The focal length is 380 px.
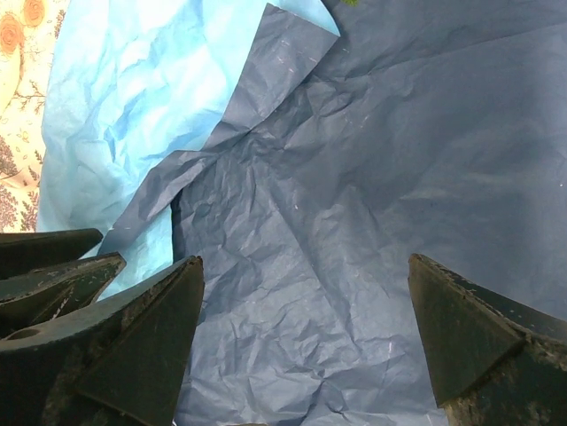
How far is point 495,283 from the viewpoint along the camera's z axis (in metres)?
0.23

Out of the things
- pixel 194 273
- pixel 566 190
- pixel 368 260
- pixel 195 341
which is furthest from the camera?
pixel 195 341

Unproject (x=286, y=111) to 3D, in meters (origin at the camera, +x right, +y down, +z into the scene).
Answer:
(0.003, -0.071, 0.270)

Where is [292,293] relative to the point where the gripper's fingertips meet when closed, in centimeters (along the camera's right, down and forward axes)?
(-0.1, 4.0, 14.0)

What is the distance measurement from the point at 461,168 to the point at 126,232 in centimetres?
24.4

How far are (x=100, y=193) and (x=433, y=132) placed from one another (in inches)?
9.98

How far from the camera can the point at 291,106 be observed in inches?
10.57

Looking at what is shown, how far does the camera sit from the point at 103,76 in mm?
281

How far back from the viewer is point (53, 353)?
0.215 ft

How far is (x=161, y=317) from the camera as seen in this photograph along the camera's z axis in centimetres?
10.9

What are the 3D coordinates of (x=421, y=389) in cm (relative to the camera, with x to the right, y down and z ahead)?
(9.5, 12.1, 25.5)

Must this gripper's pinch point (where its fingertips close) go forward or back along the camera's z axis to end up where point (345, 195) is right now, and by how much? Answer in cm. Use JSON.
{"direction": "forward", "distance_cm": 11.4}

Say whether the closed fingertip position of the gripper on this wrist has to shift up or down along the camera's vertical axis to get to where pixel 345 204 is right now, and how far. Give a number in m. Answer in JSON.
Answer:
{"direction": "up", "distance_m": 0.026}

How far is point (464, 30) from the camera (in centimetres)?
21.9

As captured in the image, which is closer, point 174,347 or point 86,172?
point 174,347

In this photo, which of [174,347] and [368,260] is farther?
[368,260]

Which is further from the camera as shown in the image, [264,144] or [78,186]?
[78,186]

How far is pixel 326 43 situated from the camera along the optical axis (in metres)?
0.23

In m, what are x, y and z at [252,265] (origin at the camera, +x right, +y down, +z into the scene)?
(-0.024, 0.041, 0.300)

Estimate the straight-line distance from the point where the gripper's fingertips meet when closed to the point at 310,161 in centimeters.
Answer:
13.3

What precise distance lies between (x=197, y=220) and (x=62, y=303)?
109 millimetres

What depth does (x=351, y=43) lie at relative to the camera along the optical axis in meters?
0.25

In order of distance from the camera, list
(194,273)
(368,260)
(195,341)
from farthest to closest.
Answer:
(195,341), (368,260), (194,273)

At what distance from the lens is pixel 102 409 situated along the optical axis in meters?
0.08

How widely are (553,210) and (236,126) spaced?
0.650 feet

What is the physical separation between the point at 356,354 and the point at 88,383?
0.23m
